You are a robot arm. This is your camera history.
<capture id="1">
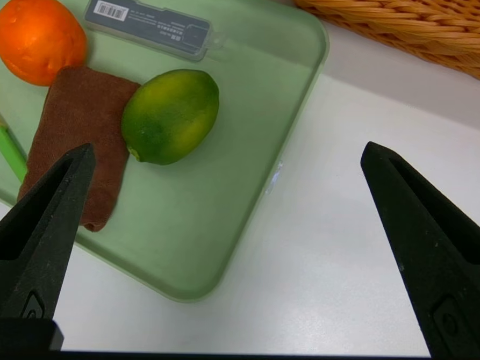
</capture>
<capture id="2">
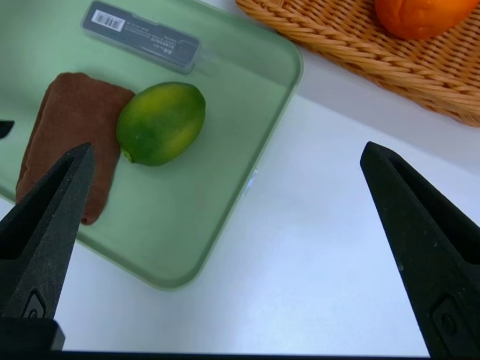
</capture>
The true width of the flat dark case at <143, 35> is 3.5 cm.
